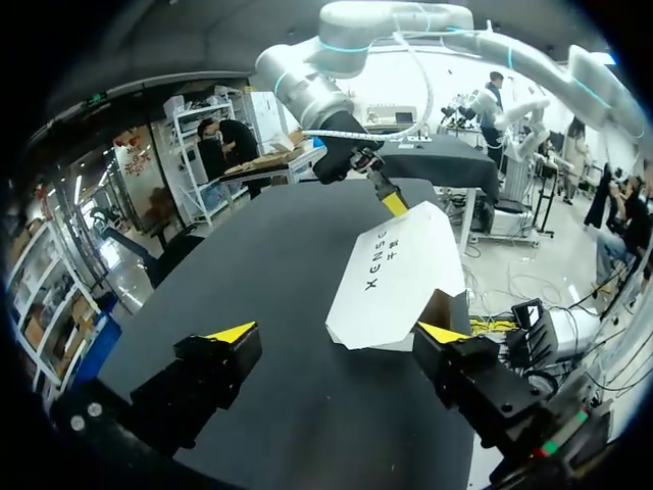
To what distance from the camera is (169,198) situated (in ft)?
8.248

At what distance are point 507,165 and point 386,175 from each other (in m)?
1.271

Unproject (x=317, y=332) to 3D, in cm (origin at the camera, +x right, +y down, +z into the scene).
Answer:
(-2.6, 11.4, 29.2)

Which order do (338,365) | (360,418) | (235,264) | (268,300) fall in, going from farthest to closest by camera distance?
(235,264)
(268,300)
(338,365)
(360,418)

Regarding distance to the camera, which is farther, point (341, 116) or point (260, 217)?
point (260, 217)

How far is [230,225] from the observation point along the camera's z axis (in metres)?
0.664

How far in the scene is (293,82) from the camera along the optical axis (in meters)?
0.269

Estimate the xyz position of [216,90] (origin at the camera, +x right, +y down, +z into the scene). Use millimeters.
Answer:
(-1949, -2655, 2344)

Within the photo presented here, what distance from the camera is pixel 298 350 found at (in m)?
0.271

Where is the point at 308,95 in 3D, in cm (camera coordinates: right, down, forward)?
(-4.3, -24.9, 27.2)

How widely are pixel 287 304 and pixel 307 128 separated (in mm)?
293

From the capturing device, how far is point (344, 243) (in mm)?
460

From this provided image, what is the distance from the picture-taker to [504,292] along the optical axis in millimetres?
1069

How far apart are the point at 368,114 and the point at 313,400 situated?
486.2 centimetres

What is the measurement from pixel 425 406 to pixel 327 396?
116 millimetres

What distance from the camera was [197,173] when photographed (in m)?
2.405

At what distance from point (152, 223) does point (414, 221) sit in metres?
4.256

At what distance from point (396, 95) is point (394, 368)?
4.806m

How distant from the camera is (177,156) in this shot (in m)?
2.268

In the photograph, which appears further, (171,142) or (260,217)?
(171,142)

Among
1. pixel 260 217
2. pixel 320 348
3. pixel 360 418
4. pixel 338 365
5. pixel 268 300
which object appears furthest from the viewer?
pixel 260 217

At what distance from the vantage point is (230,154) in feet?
9.240

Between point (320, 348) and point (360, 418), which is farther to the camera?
point (320, 348)
